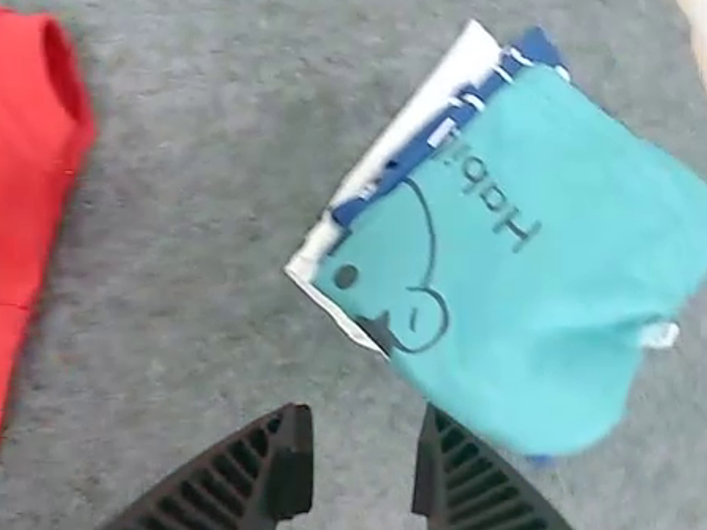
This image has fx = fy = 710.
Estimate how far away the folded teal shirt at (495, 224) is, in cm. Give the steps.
Physical span ≈ 16.7 cm
Edges: (381, 133), (652, 349)
Span in pixels = sqrt((652 - 381)^2 + (349 - 133)^2) = 347 px
Distance = focal length * physical span / span in pixels = 710 * 16.7 / 347 = 34.2 cm
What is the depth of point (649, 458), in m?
0.389
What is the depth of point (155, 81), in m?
0.326
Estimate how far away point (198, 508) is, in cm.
10.5
